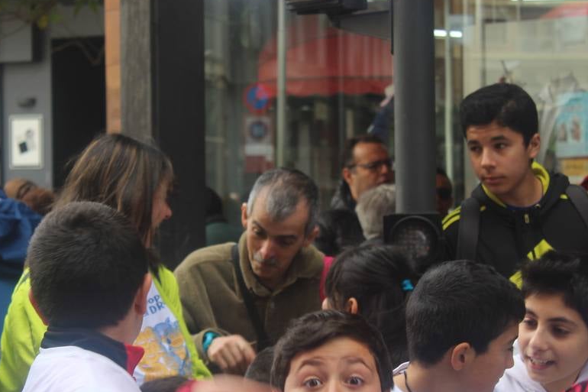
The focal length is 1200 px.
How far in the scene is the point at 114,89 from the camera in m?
9.74

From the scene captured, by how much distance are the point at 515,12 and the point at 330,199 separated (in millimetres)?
2417

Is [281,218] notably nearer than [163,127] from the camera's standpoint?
Yes

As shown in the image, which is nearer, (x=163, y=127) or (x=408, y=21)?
(x=408, y=21)

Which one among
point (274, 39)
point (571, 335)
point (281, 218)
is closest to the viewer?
point (571, 335)

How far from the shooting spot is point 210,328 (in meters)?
4.29

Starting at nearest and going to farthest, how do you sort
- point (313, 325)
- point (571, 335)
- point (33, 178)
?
point (313, 325) < point (571, 335) < point (33, 178)

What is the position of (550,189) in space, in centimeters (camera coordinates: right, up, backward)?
(95, 2, -446)

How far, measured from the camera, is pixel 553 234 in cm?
442

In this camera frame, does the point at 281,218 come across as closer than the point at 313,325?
No

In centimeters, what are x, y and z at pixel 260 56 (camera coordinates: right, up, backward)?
(-28, 118, -1016)

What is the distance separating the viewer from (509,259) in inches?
173

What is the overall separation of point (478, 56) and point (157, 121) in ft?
13.1

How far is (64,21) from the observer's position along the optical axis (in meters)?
13.1

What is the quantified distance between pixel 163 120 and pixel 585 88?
12.1 ft

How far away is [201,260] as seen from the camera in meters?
4.46

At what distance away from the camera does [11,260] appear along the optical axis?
15.8 ft

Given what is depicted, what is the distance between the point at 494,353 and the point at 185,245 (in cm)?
284

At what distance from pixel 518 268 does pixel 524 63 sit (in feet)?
16.1

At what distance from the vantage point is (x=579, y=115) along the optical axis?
830 centimetres

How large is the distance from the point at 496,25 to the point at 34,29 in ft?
20.3

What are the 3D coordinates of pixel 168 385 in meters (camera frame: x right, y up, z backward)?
(-0.34, -0.51, -3.21)

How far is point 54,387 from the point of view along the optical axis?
2.46m
